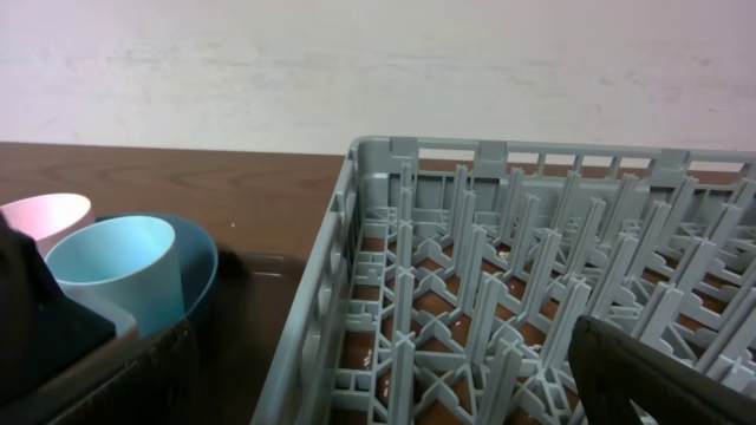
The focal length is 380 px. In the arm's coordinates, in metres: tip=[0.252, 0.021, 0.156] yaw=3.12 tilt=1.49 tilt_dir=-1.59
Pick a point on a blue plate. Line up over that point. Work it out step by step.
Blue plate: pixel (195, 243)
Going straight down, the gripper lands: below the image
Gap right in the image ≈ -0.161 m
Gap up in the image ≈ 0.215 m
Image right, in the arm's axes = (cos(yaw), sin(yaw)) = (cos(3.12), sin(3.12)) = (-1.000, 0.022)
Image up, in the arm's axes = (-sin(yaw), cos(yaw)) = (-0.022, -1.000)
Move = gap right × image right + gap up × image up = -0.161 × (-1.000, 0.022) + 0.215 × (-0.022, -1.000) = (0.156, -0.219) m
New position = tip + move = (0.252, 0.021) + (0.156, -0.219) = (0.408, -0.198) m
Length of the move = √(0.156² + (-0.219)²) = 0.269 m
Already lined up (within 0.02 m)? 0.269 ≥ 0.02, so no
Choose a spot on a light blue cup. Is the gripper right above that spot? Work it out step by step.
Light blue cup: pixel (113, 259)
Going straight down, the gripper lands: below the image
Gap right in the image ≈ -0.196 m
Gap up in the image ≈ 0.163 m
Image right, in the arm's axes = (cos(yaw), sin(yaw)) = (cos(3.12), sin(3.12)) = (-1.000, 0.022)
Image up, in the arm's axes = (-sin(yaw), cos(yaw)) = (-0.022, -1.000)
Move = gap right × image right + gap up × image up = -0.196 × (-1.000, 0.022) + 0.163 × (-0.022, -1.000) = (0.192, -0.167) m
New position = tip + move = (0.252, 0.021) + (0.192, -0.167) = (0.444, -0.146) m
Length of the move = √(0.192² + (-0.167)²) = 0.254 m
Lined up (within 0.02 m)? 0.254 ≥ 0.02, so no
